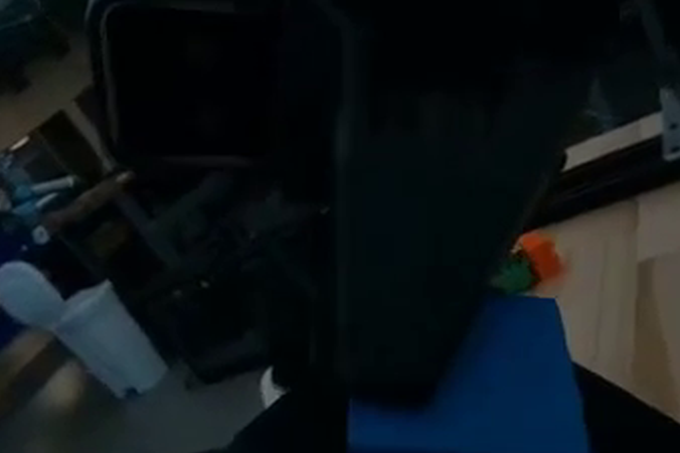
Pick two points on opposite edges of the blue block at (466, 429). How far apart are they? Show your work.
Physical size ≈ 2.9 cm
Edges: (348, 426), (585, 433)
Size in pixels = √((585 − 348)² + (433 − 426)²) = 237 px
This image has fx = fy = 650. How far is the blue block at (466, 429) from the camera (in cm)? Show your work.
Distance = focal length × physical size / size in pixels = 650 × 2.9 / 237 = 8.0 cm
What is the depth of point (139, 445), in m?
3.029
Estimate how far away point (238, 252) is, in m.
2.866
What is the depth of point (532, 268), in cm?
56.9
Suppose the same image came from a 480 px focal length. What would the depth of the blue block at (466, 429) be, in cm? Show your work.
Distance = focal length × physical size / size in pixels = 480 × 2.9 / 237 = 5.9 cm
